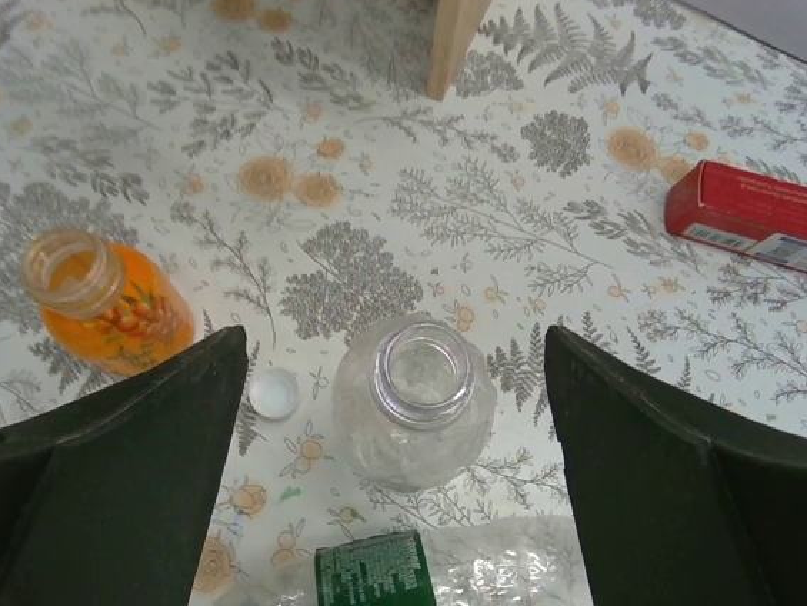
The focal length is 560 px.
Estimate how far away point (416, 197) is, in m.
0.42
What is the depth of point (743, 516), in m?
0.06
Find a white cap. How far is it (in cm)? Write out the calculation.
Location: (273, 385)
Edges: (274, 368), (274, 419)
Apparent size = 419 - 368 = 51 px
Actual size ~ 3.2 cm
Depth = focal length * actual size / apparent size = 560 * 3.2 / 51 = 35.1 cm
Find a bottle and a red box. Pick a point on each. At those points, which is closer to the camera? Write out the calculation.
Bottle: at (110, 306), depth ~ 27.4 cm
Red box: at (767, 219), depth ~ 36.9 cm
Comparison: 27.4 < 36.9
Answer: bottle
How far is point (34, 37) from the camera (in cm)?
46.0
